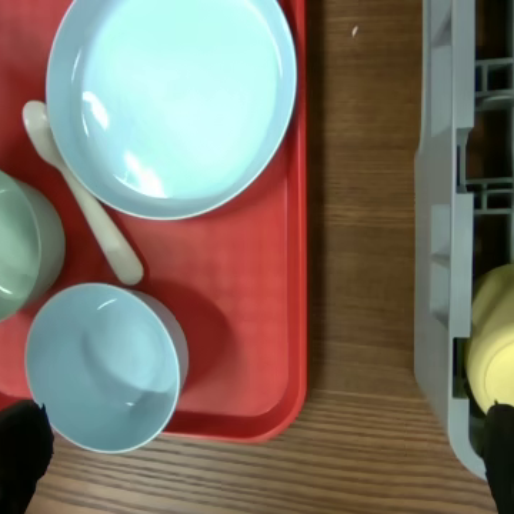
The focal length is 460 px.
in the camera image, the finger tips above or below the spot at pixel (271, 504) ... Above.
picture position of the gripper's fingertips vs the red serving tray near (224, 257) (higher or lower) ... Lower.
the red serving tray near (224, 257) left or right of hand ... Left.
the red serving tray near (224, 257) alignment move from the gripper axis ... Left by 29 millimeters; down by 70 millimeters.
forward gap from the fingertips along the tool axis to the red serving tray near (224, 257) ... 235 millimeters.
